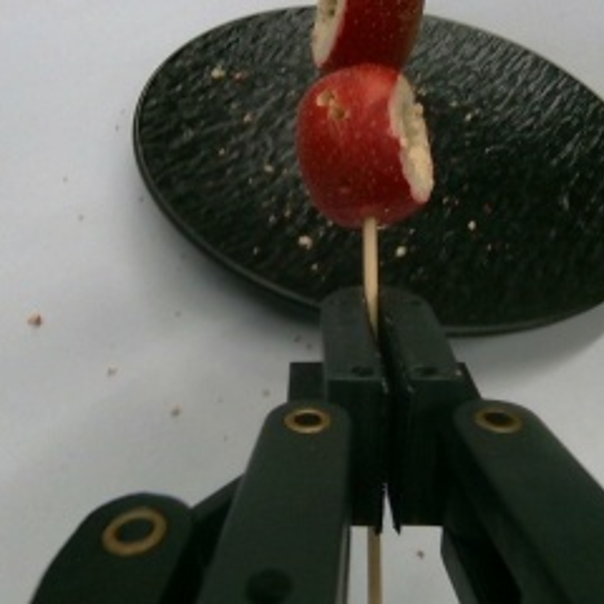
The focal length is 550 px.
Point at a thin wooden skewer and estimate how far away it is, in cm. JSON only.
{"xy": [371, 220], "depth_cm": 9.7}
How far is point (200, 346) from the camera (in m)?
0.17
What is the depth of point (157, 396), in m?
0.16
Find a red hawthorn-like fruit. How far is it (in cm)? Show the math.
Pixel: (363, 157)
Edges: (347, 69), (378, 222)
Apparent size = sqrt((378 - 347)**2 + (222 - 69)**2) = 156 px
Real size ~ 2.6 cm
Distance = focal length * real size / apparent size = 550 * 2.6 / 156 = 9.2 cm
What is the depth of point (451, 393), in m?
0.08
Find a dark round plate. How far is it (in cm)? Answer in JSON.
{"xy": [527, 242], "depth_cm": 20.1}
